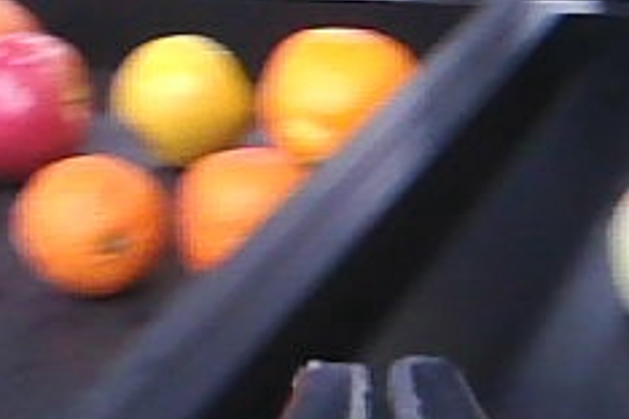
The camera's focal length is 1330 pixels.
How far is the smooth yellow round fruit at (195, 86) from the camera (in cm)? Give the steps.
Actual span ≈ 8.0 cm
Edges: (141, 140), (231, 51)
Span in pixels = √((231 - 141)² + (140 - 51)²) = 127 px
Depth = focal length · actual span / span in pixels = 1330 · 8.0 / 127 = 83.8 cm
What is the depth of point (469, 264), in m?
0.706
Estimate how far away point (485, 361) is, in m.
0.623
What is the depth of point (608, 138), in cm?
83.2
